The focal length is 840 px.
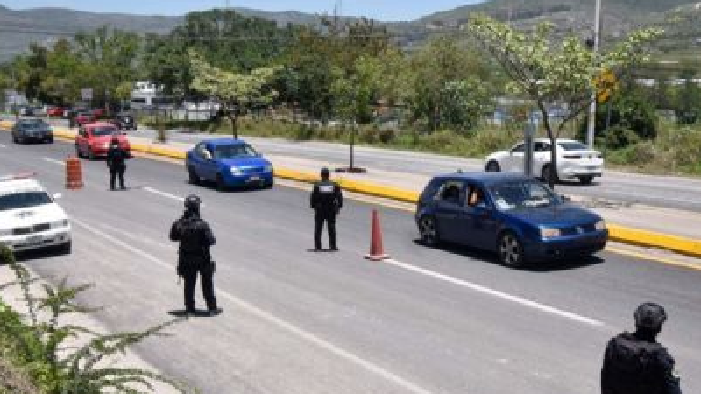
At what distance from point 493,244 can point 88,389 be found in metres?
8.45

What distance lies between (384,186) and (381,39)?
54.0 metres

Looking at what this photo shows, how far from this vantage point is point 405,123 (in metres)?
49.8

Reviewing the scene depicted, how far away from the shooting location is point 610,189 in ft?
85.0

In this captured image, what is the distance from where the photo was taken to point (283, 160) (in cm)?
3750

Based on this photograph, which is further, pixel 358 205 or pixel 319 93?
pixel 319 93

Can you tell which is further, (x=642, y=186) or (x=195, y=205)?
(x=642, y=186)

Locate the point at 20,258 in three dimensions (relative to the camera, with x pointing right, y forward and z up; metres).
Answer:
(-6.64, 16.77, -1.23)

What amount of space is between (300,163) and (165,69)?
45.1 meters

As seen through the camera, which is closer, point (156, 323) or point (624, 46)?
point (156, 323)

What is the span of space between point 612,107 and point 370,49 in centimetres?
4046

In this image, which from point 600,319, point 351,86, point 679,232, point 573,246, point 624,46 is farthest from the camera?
point 351,86

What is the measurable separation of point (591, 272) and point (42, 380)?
9.07 metres

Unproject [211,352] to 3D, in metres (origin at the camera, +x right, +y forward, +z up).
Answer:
(-1.71, 10.19, -1.91)

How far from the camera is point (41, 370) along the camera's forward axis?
8.40 metres

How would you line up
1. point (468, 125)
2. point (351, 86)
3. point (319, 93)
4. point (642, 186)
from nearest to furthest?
1. point (642, 186)
2. point (351, 86)
3. point (468, 125)
4. point (319, 93)

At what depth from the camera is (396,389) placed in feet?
28.6

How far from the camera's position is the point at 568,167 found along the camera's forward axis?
27.3 m

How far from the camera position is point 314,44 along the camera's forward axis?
7365 cm

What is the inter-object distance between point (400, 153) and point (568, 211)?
91.6 ft

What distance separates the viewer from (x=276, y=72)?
66.6 metres

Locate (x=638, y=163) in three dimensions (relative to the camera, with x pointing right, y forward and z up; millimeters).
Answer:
(11368, 33485, 1298)

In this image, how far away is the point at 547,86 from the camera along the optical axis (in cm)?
2211
